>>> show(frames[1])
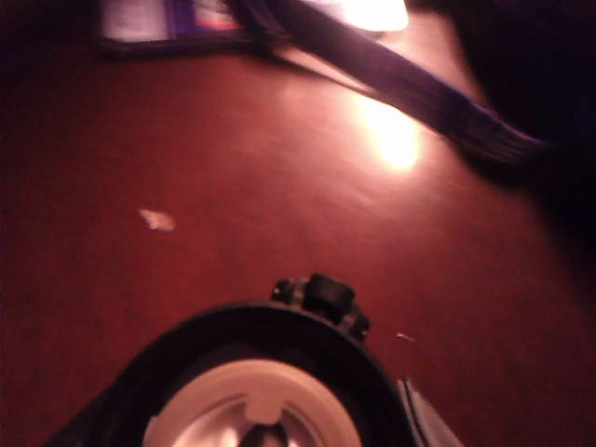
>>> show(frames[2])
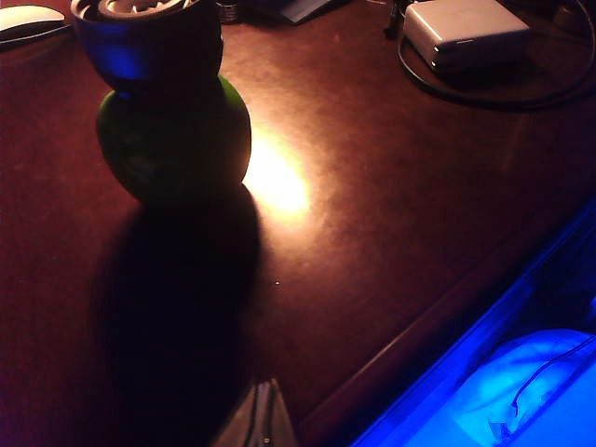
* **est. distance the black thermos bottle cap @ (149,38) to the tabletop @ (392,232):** 151 mm.
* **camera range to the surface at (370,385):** 176 mm.
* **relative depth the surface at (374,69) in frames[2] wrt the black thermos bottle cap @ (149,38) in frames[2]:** 191 mm.
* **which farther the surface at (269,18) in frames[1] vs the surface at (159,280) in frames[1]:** The surface at (269,18) in frames[1].
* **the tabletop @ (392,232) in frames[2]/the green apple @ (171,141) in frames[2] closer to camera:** The green apple.
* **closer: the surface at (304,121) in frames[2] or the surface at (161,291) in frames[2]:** The surface at (161,291) in frames[2].
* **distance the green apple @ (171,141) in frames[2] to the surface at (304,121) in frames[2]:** 135 mm.
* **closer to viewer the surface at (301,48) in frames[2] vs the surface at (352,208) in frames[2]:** The surface at (352,208) in frames[2].
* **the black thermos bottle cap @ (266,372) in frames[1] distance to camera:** 78 mm.
